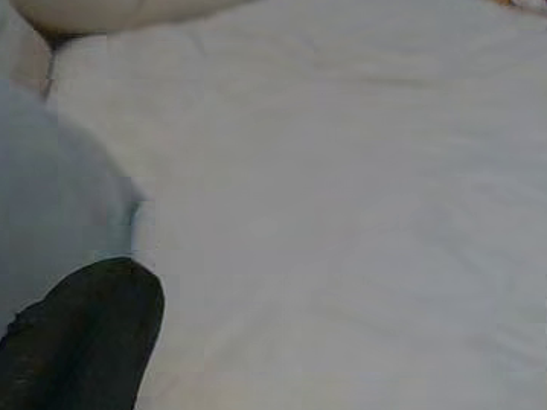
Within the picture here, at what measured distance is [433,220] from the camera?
498 millimetres

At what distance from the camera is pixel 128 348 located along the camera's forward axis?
0.088 meters

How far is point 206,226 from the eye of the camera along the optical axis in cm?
54.3

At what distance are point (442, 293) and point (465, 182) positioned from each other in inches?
5.91

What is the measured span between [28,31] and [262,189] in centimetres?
55.3

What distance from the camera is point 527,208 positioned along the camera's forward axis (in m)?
0.492

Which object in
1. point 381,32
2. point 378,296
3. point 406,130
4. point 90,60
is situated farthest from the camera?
point 90,60

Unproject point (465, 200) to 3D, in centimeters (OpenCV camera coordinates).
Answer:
(16.1, -0.3, 51.4)

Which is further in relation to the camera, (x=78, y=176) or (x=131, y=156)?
(x=131, y=156)

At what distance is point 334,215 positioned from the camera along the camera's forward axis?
1.726 ft

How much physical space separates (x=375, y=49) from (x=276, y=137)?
0.271 meters

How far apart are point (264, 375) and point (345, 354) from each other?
0.053 meters

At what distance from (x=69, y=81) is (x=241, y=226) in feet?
1.720

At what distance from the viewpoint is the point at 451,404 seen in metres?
0.349

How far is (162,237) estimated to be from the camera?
1.774 ft

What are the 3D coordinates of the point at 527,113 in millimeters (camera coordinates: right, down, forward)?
(259, -93, 625)

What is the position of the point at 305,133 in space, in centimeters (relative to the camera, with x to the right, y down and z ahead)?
(3.4, -7.5, 67.1)

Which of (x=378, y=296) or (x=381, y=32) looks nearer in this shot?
(x=378, y=296)

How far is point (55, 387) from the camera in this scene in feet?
0.219

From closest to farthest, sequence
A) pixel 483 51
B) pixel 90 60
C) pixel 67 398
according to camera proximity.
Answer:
pixel 67 398 → pixel 483 51 → pixel 90 60

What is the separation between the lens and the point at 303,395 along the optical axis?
364 mm

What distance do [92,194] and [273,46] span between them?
0.530m
